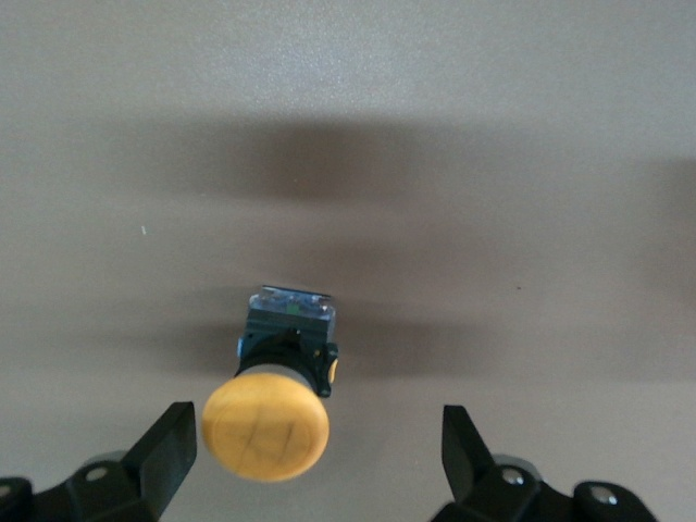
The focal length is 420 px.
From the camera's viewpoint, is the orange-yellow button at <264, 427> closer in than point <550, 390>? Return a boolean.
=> True
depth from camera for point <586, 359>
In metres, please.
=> 0.208 metres
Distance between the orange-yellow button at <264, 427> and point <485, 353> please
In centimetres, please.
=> 12.3 centimetres
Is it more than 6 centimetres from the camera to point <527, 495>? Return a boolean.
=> True
